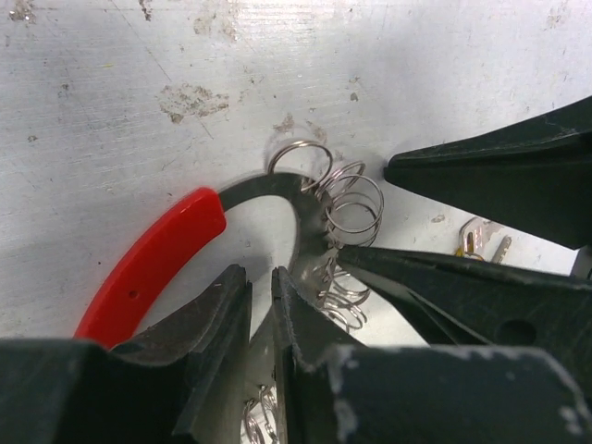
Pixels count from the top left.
Operator: What's farther from the viewpoint: pixel x=520, y=43 or pixel x=511, y=292?
[A] pixel x=520, y=43
[B] pixel x=511, y=292
Robot: A
Operator: What distance is pixel x=182, y=352 from the camera at?
[A] 34 mm
[B] 67 mm
Robot: B
Operator: distance from camera to pixel x=17, y=335?
[A] 69 mm
[B] 111 mm
[C] 284 mm
[D] 178 mm
Robot: B
Operator: How far away does pixel x=69, y=63 sit from the point where this was shot?
[A] 98 mm
[B] 192 mm
Robot: A
